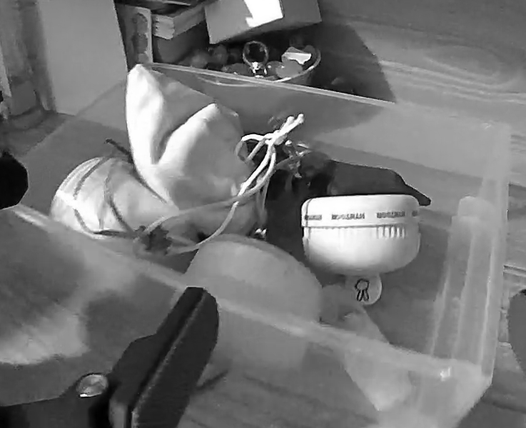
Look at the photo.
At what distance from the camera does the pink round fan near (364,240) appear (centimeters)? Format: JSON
{"answer_cm": 19.8}
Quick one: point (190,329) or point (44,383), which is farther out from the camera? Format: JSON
{"answer": "point (44,383)"}
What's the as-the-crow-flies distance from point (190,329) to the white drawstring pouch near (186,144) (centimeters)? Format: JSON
{"answer_cm": 12.9}
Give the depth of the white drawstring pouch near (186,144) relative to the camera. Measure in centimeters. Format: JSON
{"answer_cm": 21.1}
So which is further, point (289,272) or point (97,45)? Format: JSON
{"answer": "point (97,45)"}
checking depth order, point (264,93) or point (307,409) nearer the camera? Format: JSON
{"answer": "point (307,409)"}
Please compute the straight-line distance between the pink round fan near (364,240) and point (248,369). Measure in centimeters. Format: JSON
{"answer_cm": 8.3}
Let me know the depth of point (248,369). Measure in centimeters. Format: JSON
{"answer_cm": 20.4}
